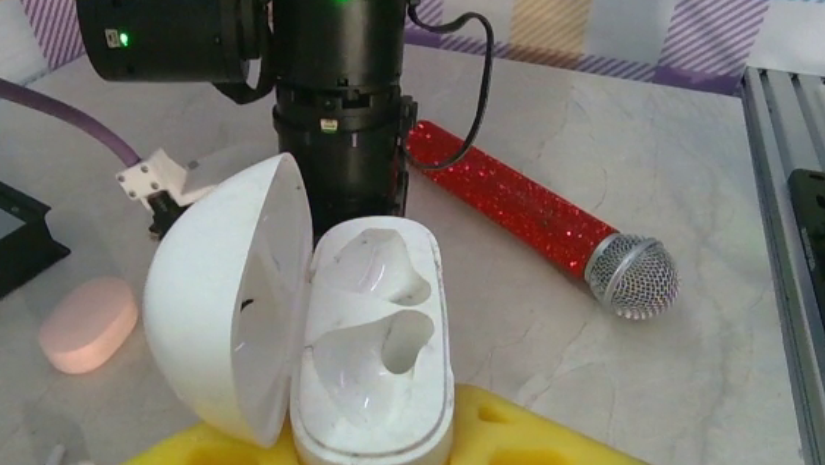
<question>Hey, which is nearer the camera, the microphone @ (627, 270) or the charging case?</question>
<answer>The charging case</answer>
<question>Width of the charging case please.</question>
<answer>4.1 centimetres</answer>
